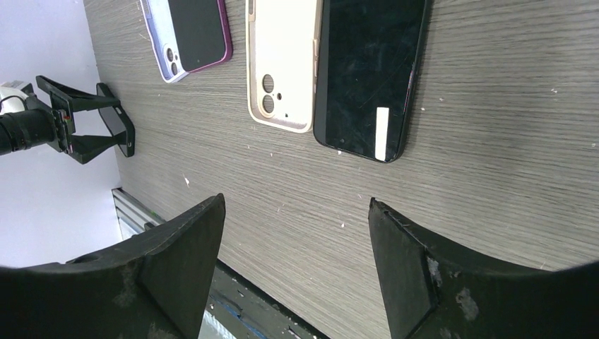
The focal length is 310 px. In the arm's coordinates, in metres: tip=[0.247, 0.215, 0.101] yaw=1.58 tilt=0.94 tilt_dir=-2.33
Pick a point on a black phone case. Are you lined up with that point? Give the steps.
Black phone case: pixel (346, 125)
Going straight down, the gripper lands at: (386, 169)
Error right in the image ≈ -0.027 m
Error up in the image ≈ 0.029 m
Image right, in the arm's axes = (cos(yaw), sin(yaw)) = (cos(1.58), sin(1.58)) = (-0.009, 1.000)
Image up, in the arm's axes = (-sin(yaw), cos(yaw)) = (-1.000, -0.009)
Move = error right × image right + error up × image up = -0.027 × (-0.009, 1.000) + 0.029 × (-1.000, -0.009) = (-0.029, -0.027) m
Goal = tip + move = (0.247, 0.215) + (-0.029, -0.027) = (0.218, 0.188) m
Distance to move = √((-0.029)² + (-0.027)²) = 0.040 m
Lined up (within 0.02 m)? 0.040 ≥ 0.02, so no
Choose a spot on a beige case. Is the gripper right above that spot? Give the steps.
Beige case: pixel (281, 20)
Going straight down, the gripper lands at: (386, 169)
Error right in the image ≈ -0.095 m
Error up in the image ≈ 0.105 m
Image right, in the arm's axes = (cos(yaw), sin(yaw)) = (cos(1.58), sin(1.58)) = (-0.009, 1.000)
Image up, in the arm's axes = (-sin(yaw), cos(yaw)) = (-1.000, -0.009)
Move = error right × image right + error up × image up = -0.095 × (-0.009, 1.000) + 0.105 × (-1.000, -0.009) = (-0.104, -0.096) m
Goal = tip + move = (0.247, 0.215) + (-0.104, -0.096) = (0.143, 0.119) m
Distance to move = √((-0.104)² + (-0.096)²) = 0.142 m
Lined up (within 0.02 m)? 0.142 ≥ 0.02, so no
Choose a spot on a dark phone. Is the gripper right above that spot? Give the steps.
Dark phone: pixel (200, 21)
Going straight down, the gripper lands at: (386, 169)
Error right in the image ≈ -0.199 m
Error up in the image ≈ 0.115 m
Image right, in the arm's axes = (cos(yaw), sin(yaw)) = (cos(1.58), sin(1.58)) = (-0.009, 1.000)
Image up, in the arm's axes = (-sin(yaw), cos(yaw)) = (-1.000, -0.009)
Move = error right × image right + error up × image up = -0.199 × (-0.009, 1.000) + 0.115 × (-1.000, -0.009) = (-0.113, -0.200) m
Goal = tip + move = (0.247, 0.215) + (-0.113, -0.200) = (0.134, 0.015) m
Distance to move = √((-0.113)² + (-0.200)²) = 0.230 m
Lined up (within 0.02 m)? 0.230 ≥ 0.02, so no
